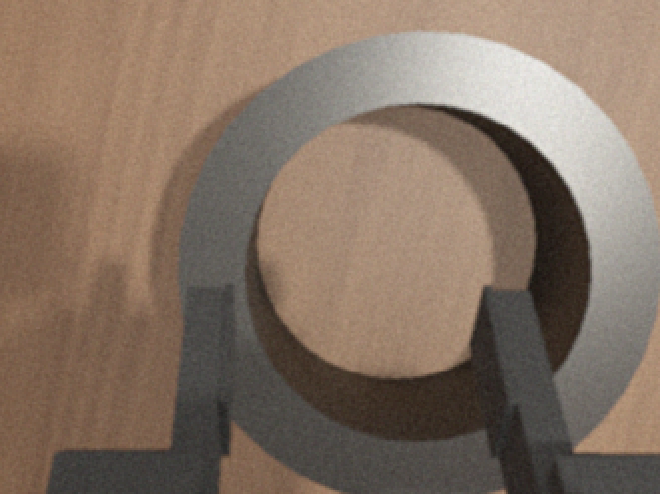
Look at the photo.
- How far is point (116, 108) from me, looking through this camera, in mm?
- Roughly 230 mm from the viewpoint.
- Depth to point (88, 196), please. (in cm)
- About 23.4 cm.
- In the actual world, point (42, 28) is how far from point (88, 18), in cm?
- I get 1.3 cm.
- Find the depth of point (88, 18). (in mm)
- About 226 mm from the camera.
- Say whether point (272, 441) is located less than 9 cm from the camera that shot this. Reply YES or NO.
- NO
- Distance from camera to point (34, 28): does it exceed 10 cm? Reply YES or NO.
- YES
